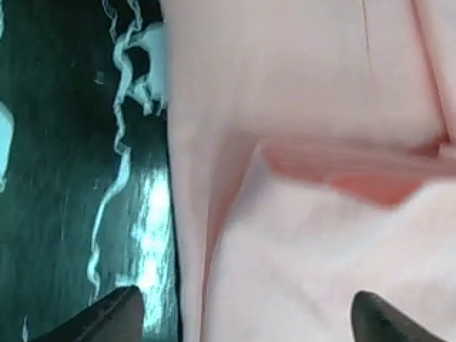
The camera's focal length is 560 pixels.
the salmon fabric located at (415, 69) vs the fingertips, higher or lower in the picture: higher
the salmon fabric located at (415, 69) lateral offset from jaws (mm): 67 to the right
